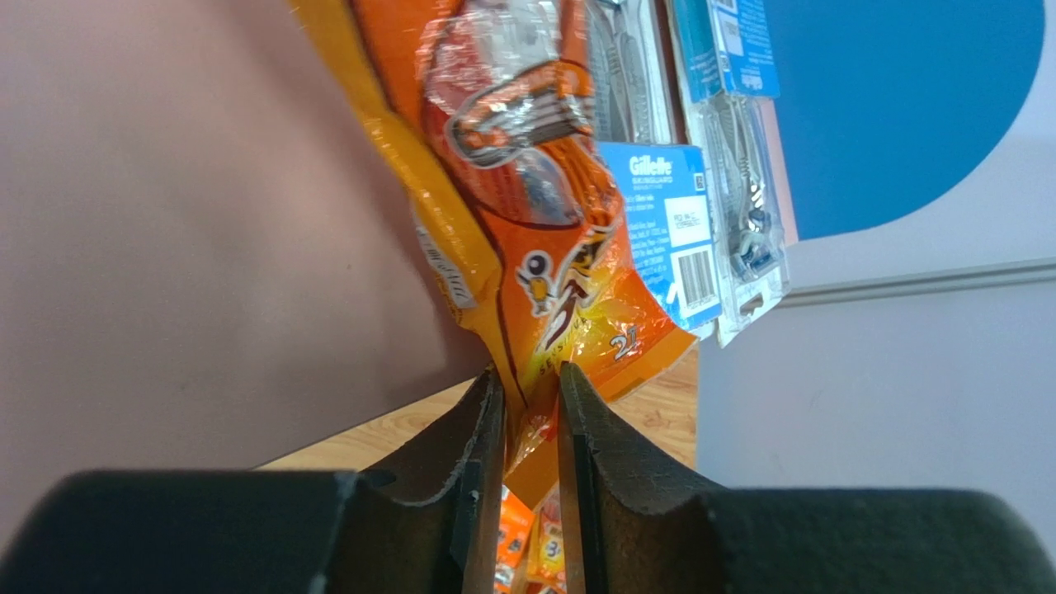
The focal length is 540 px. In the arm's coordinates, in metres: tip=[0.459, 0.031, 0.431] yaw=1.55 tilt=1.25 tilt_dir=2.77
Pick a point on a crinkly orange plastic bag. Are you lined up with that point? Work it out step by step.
Crinkly orange plastic bag: at (459, 71)
Going straight down, the gripper lands at: (504, 372)
Error right in the picture ≈ -0.053 m
Error up in the picture ≈ 0.051 m
Picture right, in the arm's axes = (cos(yaw), sin(yaw)) = (cos(1.55), sin(1.55)) = (0.021, 1.000)
Picture up, in the arm's axes = (-sin(yaw), cos(yaw)) = (-1.000, 0.021)
Move = error right × picture right + error up × picture up = -0.053 × (0.021, 1.000) + 0.051 × (-1.000, 0.021) = (-0.052, -0.052) m
Goal = tip + move = (0.459, 0.031) + (-0.052, -0.052) = (0.407, -0.021) m
Length of the move = √((-0.052)² + (-0.052)²) = 0.074 m
Lined up (within 0.02 m)? 0.074 ≥ 0.02, so no
